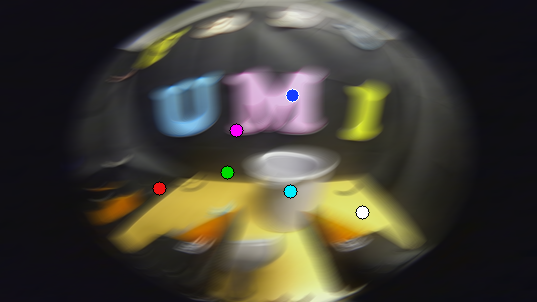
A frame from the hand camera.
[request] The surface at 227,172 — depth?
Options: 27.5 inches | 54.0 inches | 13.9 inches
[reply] 27.5 inches
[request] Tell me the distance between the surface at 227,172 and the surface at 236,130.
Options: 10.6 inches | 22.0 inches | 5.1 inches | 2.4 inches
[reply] 10.6 inches
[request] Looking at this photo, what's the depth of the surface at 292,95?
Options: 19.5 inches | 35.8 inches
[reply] 19.5 inches
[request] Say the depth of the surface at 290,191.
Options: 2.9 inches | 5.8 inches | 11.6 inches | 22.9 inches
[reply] 11.6 inches
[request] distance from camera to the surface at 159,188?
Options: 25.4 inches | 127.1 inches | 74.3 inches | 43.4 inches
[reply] 25.4 inches
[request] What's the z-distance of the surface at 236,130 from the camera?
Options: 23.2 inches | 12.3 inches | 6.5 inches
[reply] 23.2 inches
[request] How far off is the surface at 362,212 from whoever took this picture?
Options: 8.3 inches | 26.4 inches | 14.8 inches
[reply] 14.8 inches
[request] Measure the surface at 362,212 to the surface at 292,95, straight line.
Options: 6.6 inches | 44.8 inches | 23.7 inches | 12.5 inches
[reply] 23.7 inches
